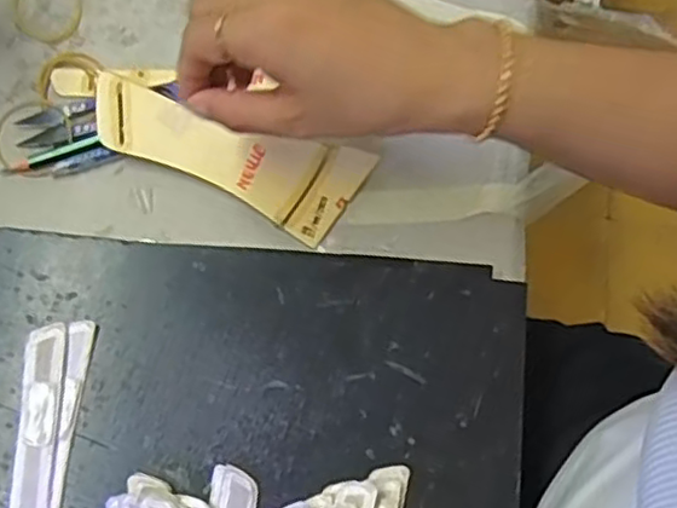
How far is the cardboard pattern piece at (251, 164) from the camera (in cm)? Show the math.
Edges: (95, 100), (364, 183)
Physical span ~ 16.0 cm
Span in pixels = sqrt((364 - 95)**2 + (183 - 100)**2) = 282 px
Focal length ~ 740 px
Distance = focal length * physical span / span in pixels = 740 * 16.0 / 282 = 42.0 cm
